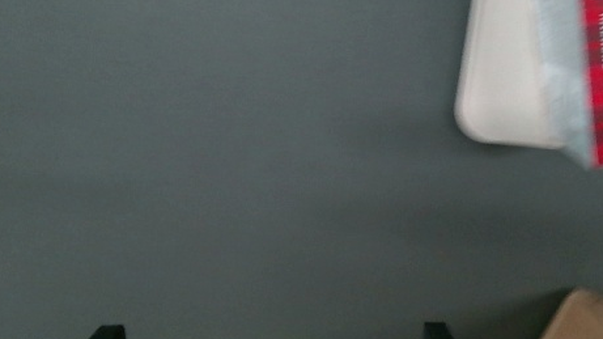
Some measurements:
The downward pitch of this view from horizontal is 71°.
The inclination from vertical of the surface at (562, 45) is 2°.
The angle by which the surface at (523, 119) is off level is 1°.
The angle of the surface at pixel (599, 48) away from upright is 79°.
